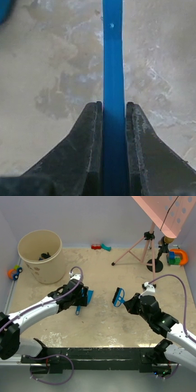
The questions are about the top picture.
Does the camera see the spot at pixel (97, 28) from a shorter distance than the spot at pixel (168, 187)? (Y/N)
N.

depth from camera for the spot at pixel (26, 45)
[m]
Around 0.355 meters.

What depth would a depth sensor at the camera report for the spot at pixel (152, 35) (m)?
Around 0.288 meters.

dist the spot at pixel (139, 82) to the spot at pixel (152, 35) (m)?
Around 0.036 meters.

